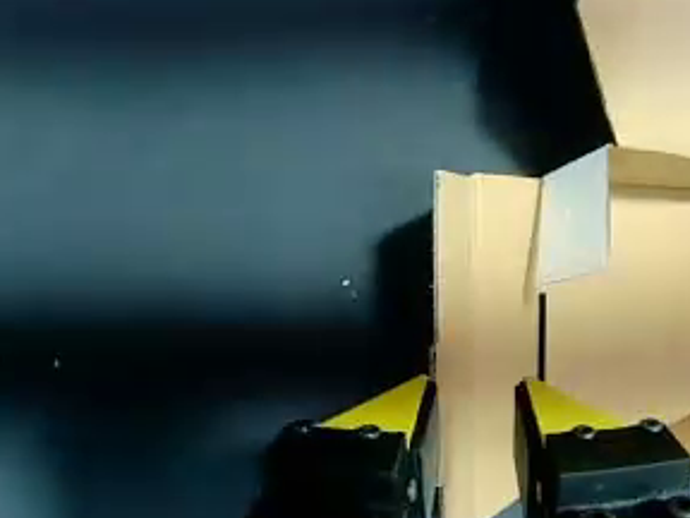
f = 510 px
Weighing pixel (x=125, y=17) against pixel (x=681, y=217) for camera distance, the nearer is pixel (x=125, y=17).
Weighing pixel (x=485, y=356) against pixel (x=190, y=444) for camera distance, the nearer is pixel (x=190, y=444).
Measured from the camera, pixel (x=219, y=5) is 5.8 inches away.
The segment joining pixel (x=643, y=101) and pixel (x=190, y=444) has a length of 7.6 inches.
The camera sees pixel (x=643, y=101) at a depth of 5.6 inches.
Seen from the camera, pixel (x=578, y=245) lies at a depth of 6.3 inches.
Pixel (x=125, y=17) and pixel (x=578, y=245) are 6.7 inches apart.
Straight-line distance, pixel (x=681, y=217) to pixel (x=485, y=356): 5.3 inches.
